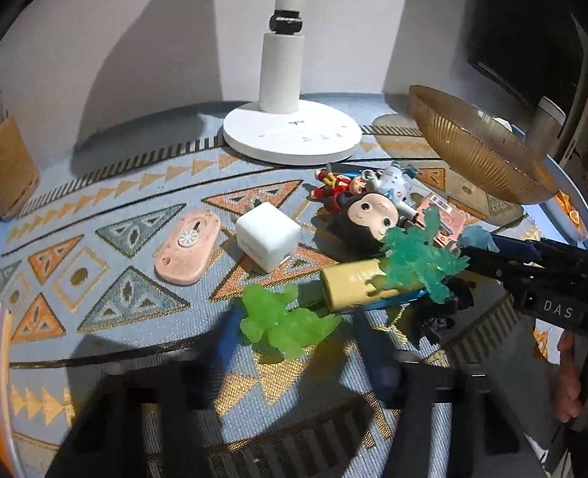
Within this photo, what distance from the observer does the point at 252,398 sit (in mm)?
97

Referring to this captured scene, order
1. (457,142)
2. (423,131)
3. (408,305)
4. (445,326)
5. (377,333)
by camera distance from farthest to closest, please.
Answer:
(423,131) > (457,142) > (408,305) > (445,326) > (377,333)

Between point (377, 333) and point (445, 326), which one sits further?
point (445, 326)

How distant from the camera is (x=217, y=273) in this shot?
0.141 m

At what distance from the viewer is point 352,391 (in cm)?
10.3

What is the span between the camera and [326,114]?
269 mm

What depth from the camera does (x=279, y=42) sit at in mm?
189

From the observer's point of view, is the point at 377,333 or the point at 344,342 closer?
the point at 377,333

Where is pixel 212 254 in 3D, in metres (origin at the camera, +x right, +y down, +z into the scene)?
(-0.051, 0.009, 0.144)

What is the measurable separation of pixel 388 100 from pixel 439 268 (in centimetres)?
37.8

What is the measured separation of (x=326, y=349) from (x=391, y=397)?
5.8 cm

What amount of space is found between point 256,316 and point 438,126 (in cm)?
25.7

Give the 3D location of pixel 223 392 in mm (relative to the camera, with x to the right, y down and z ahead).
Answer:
(-35, 75, 97)

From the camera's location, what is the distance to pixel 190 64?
9.13 inches

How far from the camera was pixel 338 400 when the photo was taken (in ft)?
0.326

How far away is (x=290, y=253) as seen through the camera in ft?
0.469

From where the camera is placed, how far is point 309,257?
0.155 meters

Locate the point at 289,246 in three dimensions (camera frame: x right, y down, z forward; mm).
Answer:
(-3, 4, 136)

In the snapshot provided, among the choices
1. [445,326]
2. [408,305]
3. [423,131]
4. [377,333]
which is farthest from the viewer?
[423,131]

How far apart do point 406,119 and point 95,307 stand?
0.481 metres

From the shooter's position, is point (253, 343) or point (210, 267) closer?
point (253, 343)

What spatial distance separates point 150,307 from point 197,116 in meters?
0.263

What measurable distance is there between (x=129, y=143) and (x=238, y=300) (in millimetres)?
262
